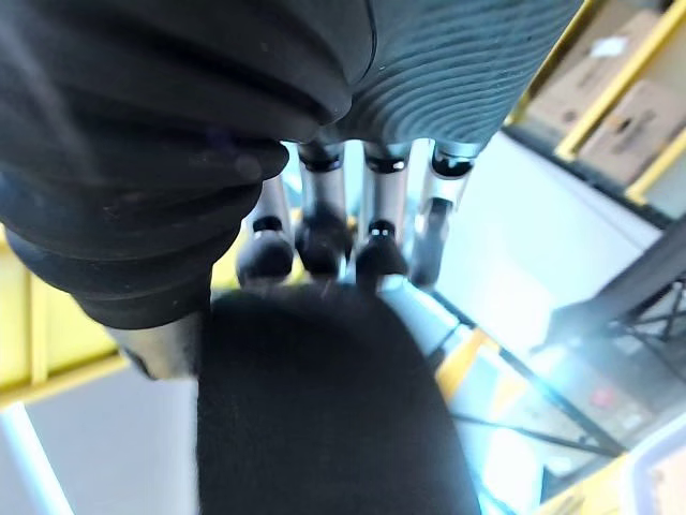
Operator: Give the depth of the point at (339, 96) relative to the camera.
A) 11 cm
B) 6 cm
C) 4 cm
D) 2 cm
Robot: B
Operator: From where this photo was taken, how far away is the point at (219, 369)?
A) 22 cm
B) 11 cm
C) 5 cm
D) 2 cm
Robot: B
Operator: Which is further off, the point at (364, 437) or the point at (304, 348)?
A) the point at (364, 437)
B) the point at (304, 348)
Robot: B
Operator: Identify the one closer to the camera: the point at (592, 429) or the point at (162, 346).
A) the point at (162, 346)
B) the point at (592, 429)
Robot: A
